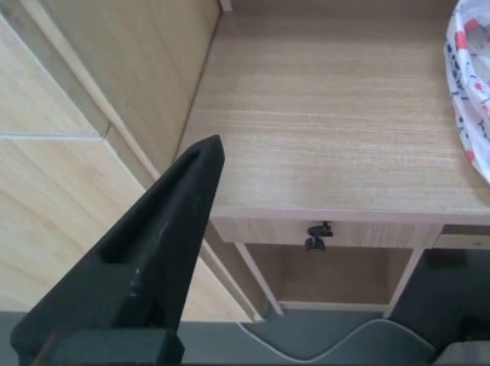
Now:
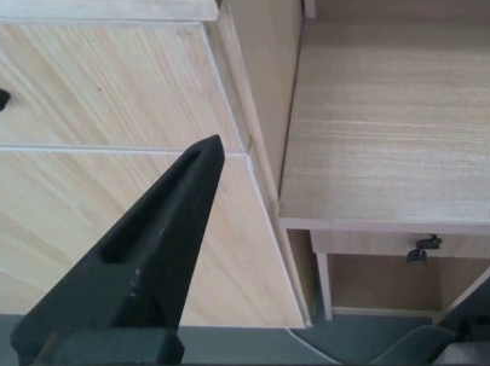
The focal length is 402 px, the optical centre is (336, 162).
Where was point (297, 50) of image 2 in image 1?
[208, 41]
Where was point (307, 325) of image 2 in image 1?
[256, 319]
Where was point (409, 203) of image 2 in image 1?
[295, 189]
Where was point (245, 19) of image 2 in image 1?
[71, 5]
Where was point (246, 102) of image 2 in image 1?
[90, 86]
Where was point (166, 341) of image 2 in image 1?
on the gripper
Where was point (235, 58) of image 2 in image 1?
[59, 42]
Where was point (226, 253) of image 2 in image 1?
hidden
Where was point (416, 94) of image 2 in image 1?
[320, 85]
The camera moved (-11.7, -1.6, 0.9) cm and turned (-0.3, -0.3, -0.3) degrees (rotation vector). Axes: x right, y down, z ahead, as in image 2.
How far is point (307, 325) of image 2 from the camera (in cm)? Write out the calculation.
Same point in image 1: (256, 319)
Lens distortion: small
Without the rotation = (256, 319) rotated by (0.3, 0.3, 0.3) degrees = (258, 316)
Parallax in x = 258 − 307 = -49 px
Pixels from centre = 258 − 336 = -78 px
Depth = (focal length × move right − pixels from centre × move ahead) / parallax = (402 × (-11.7) − (-78) × 0.9) / (-49) = (-4703.4 − (-70.2)) / (-49) = -4633.2 / (-49) = 94.6 cm
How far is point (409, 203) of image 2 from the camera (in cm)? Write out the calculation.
Same point in image 1: (295, 189)
Lens distortion: small
Without the rotation = (295, 189) rotated by (0.3, 0.3, 0.3) degrees = (297, 187)
Parallax in x = 297 − 409 = -112 px
Pixels from centre = 297 − 336 = -39 px
Depth = (focal length × move right − pixels from centre × move ahead) / parallax = (402 × (-11.7) − (-39) × 0.9) / (-112) = (-4703.4 − (-35.1)) / (-112) = -4668.3 / (-112) = 41.7 cm
